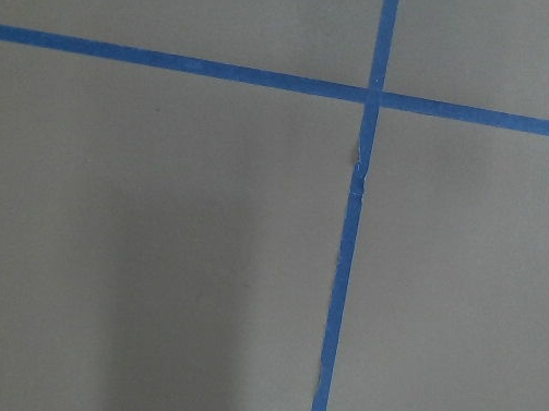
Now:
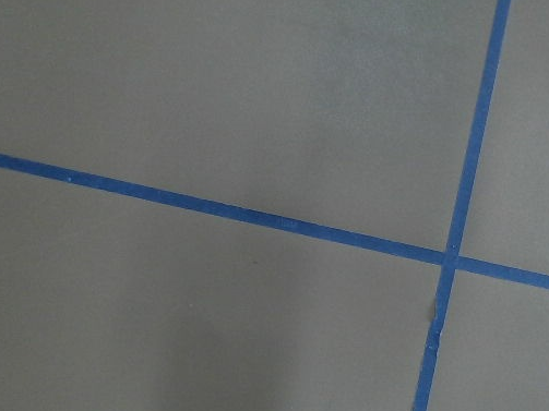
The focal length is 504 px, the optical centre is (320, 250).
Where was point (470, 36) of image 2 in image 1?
out of view
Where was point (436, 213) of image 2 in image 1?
[356, 44]
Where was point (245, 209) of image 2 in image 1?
[141, 50]
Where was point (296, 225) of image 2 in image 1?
[200, 65]
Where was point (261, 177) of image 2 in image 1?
[157, 12]
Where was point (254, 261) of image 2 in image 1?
[157, 108]
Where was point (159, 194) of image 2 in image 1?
[44, 37]
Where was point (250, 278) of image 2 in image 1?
[153, 128]
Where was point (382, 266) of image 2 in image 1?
[299, 107]
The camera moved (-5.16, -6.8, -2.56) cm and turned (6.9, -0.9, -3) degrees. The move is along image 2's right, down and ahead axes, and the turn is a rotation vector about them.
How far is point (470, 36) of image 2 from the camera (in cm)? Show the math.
In image 1: out of view, so can't triangulate
Estimated depth ≈ 39.1 cm
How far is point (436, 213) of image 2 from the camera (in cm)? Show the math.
In image 1: (356, 44)
Lens distortion: small
Corrected for the turn = (356, 44) rotated by (-6.9, 0.9, 3) degrees = (371, 114)
Shift in y = 114 - 213 = -99 px
Pixels from centre = 114 - 250 = -136 px
Depth = (focal length × move down - pixels from centre × move ahead) / shift = (504 × (-6.8) - (-136) × (-2.56)) / (-99) = (-3427.2 - 348.16) / (-99) = -3775.36 / (-99) = 38.1 cm
